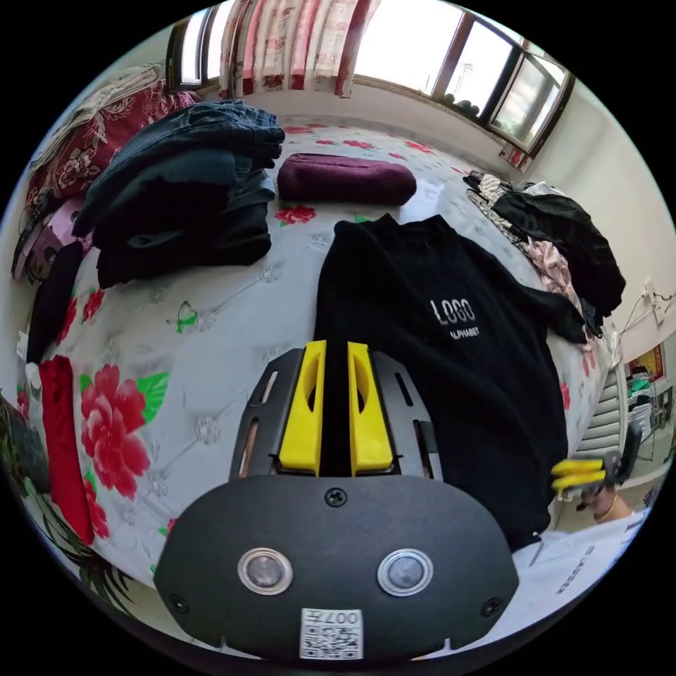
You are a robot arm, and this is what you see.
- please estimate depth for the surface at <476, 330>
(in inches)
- It's 11.9 in away.
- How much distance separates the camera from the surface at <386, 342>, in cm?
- Estimated at 24.7 cm.
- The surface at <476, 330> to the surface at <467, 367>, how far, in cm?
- 9.5 cm or so.
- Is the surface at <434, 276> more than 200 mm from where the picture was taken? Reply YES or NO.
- YES
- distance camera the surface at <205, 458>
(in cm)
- That's 18.6 cm.
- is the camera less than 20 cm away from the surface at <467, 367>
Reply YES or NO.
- NO
